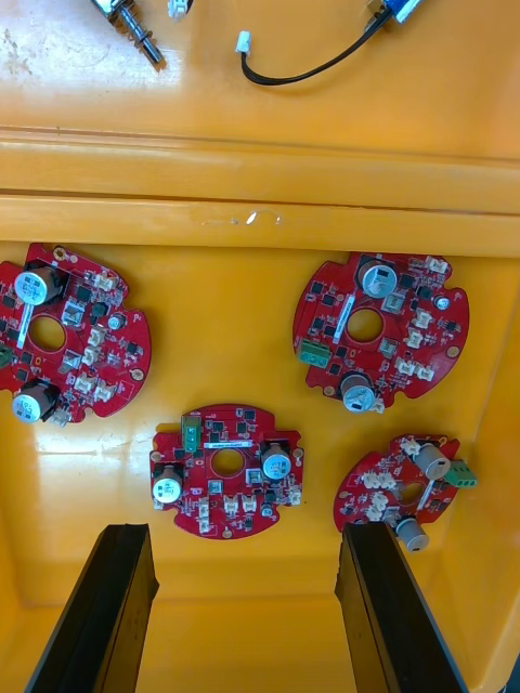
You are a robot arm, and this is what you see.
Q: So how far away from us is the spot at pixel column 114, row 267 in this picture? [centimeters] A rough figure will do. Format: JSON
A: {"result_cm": 21}
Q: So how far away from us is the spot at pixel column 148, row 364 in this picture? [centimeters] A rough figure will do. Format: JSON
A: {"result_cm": 22}
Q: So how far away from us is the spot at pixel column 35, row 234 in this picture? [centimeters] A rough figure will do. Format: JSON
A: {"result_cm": 14}
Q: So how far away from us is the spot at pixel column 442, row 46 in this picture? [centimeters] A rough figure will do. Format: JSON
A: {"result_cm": 18}
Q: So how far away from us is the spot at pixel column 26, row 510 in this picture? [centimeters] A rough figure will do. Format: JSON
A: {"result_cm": 27}
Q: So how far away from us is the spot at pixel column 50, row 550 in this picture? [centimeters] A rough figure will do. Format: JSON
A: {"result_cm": 28}
